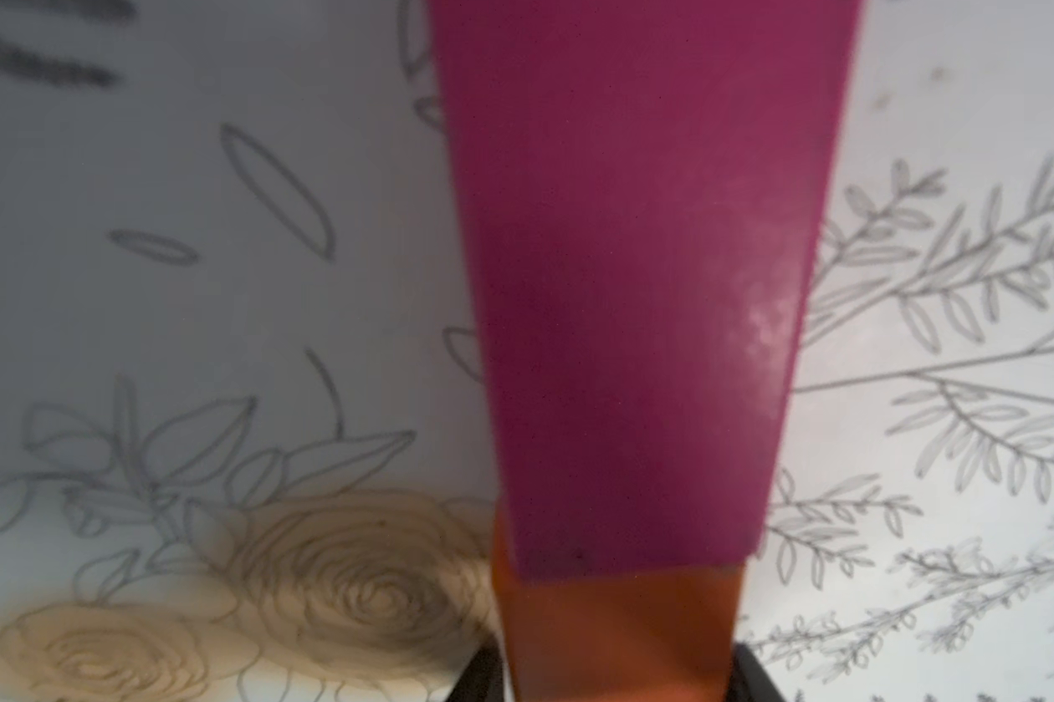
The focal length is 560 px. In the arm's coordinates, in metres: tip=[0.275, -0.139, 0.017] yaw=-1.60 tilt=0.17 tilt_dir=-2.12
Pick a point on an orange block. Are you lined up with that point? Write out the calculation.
Orange block: at (615, 645)
Spot straight below the gripper: (604, 669)
Error right in the picture ≈ -0.001 m
Error up in the picture ≈ 0.026 m
Picture right, in the arm's axes = (cos(yaw), sin(yaw)) = (cos(-1.60), sin(-1.60)) = (-0.029, -1.000)
Picture up, in the arm's axes = (-sin(yaw), cos(yaw)) = (1.000, -0.029)
Move = error right × picture right + error up × picture up = -0.001 × (-0.029, -1.000) + 0.026 × (1.000, -0.029) = (0.026, 0.000) m
Target = tip + move = (0.275, -0.139) + (0.026, 0.000) = (0.301, -0.139) m
Distance to move = √(0.026² + 0.000²) = 0.026 m
Lined up (within 0.02 m)? 0.026 ≥ 0.02, so no
